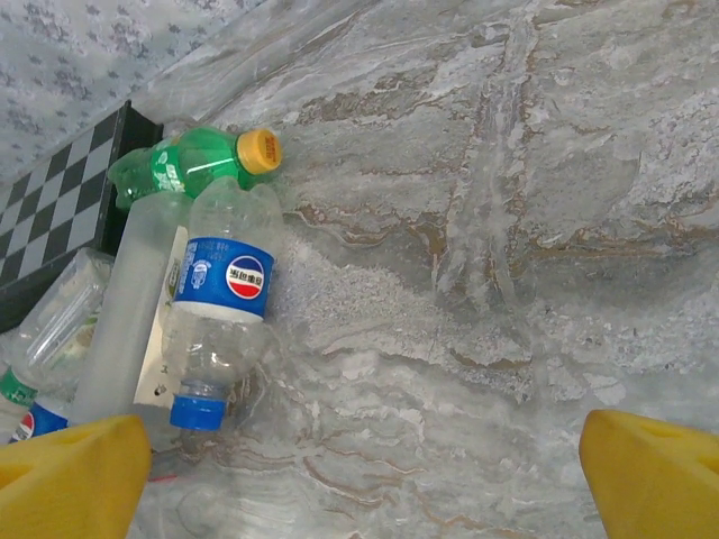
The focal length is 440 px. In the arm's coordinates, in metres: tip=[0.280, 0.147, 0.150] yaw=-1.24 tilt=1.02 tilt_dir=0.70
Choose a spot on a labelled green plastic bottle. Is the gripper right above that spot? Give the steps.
Labelled green plastic bottle: pixel (183, 163)
Where the gripper would land: (517, 462)
Gap right in the image ≈ -0.187 m
Gap up in the image ≈ 0.207 m
Image right, in the arm's axes = (cos(yaw), sin(yaw)) = (cos(-1.24), sin(-1.24)) = (0.325, -0.946)
Image up, in the arm's axes = (-sin(yaw), cos(yaw)) = (0.946, 0.325)
Move = gap right × image right + gap up × image up = -0.187 × (0.325, -0.946) + 0.207 × (0.946, 0.325) = (0.135, 0.244) m
Target = tip + move = (0.280, 0.147) + (0.135, 0.244) = (0.415, 0.391) m
Distance to move = √(0.135² + 0.244²) = 0.279 m
Lined up (within 0.02 m)? 0.279 ≥ 0.02, so no
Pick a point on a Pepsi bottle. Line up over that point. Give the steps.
Pepsi bottle: pixel (214, 341)
Where the gripper would land: (517, 462)
Gap right in the image ≈ -0.151 m
Gap up in the image ≈ 0.071 m
Image right, in the arm's axes = (cos(yaw), sin(yaw)) = (cos(-1.24), sin(-1.24)) = (0.325, -0.946)
Image up, in the arm's axes = (-sin(yaw), cos(yaw)) = (0.946, 0.325)
Move = gap right × image right + gap up × image up = -0.151 × (0.325, -0.946) + 0.071 × (0.946, 0.325) = (0.018, 0.166) m
Target = tip + move = (0.280, 0.147) + (0.018, 0.166) = (0.298, 0.313) m
Distance to move = √(0.018² + 0.166²) = 0.167 m
Already lined up (within 0.02 m)? 0.167 ≥ 0.02, so no
